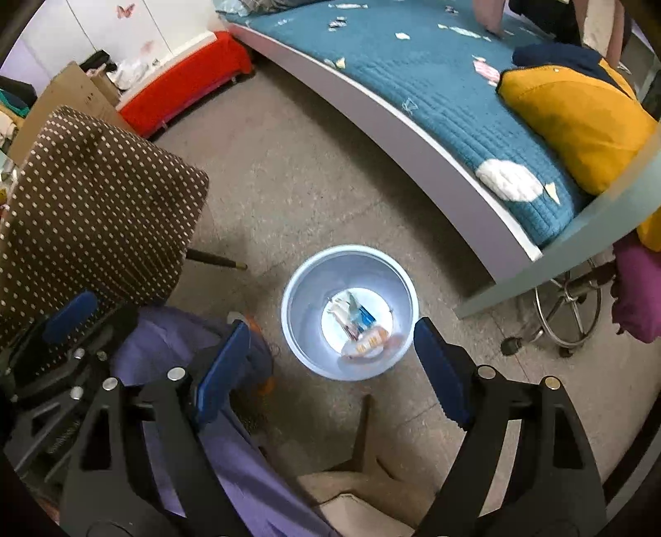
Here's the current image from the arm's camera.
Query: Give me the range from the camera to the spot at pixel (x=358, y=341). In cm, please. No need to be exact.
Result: about 62cm
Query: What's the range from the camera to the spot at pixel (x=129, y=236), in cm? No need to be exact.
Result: about 23cm
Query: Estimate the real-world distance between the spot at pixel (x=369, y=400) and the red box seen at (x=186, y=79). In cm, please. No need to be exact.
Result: about 164cm
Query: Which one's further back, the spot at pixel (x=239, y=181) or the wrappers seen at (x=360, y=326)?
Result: the spot at pixel (x=239, y=181)
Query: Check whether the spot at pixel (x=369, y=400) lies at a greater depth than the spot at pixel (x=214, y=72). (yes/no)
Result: no
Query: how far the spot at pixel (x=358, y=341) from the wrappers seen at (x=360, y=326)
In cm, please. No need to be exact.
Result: about 4cm
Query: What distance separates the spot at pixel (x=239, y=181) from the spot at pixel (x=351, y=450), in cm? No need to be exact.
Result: about 99cm
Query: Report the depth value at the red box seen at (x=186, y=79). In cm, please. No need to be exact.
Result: about 97cm
